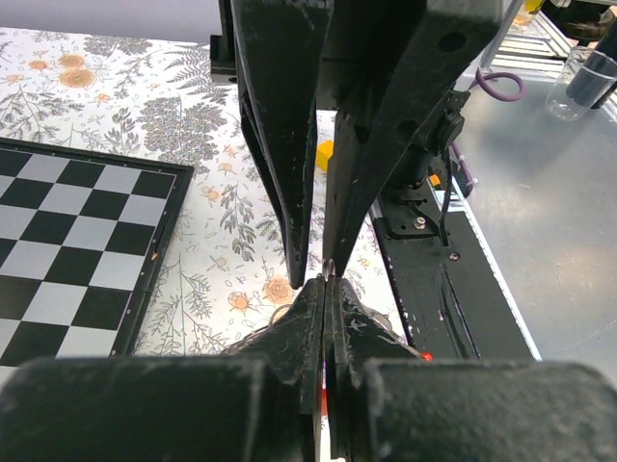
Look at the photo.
Approach-axis distance from fingertips to the chessboard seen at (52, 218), please.
Answer:
Approximately 17.1 cm
how far is the chessboard off the gripper centerline, left or right?
Answer:
25.8 cm left
